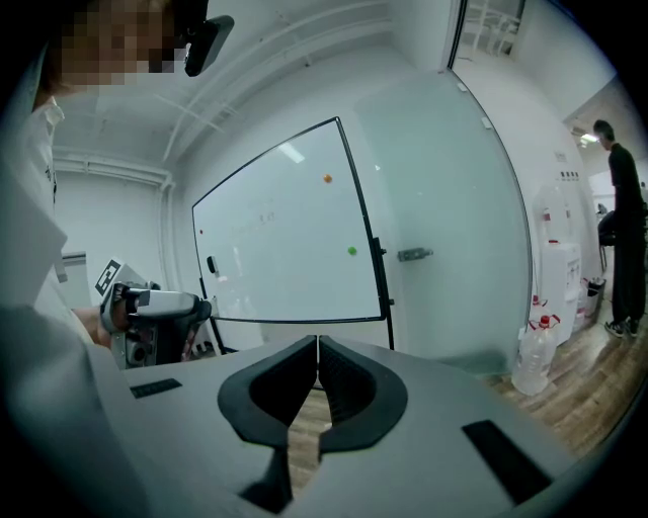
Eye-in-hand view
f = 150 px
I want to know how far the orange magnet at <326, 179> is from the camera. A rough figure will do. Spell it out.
sixty-one centimetres
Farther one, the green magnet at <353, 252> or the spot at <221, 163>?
the spot at <221, 163>
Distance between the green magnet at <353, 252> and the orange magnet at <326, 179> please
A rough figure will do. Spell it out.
thirty-three centimetres
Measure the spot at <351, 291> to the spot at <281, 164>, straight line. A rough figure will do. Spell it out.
sixty-nine centimetres
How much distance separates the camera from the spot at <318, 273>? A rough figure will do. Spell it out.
sixty-six centimetres
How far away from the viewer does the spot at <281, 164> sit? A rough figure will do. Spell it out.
sixty-seven centimetres
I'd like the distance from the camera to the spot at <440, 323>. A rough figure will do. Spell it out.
ninety-two centimetres
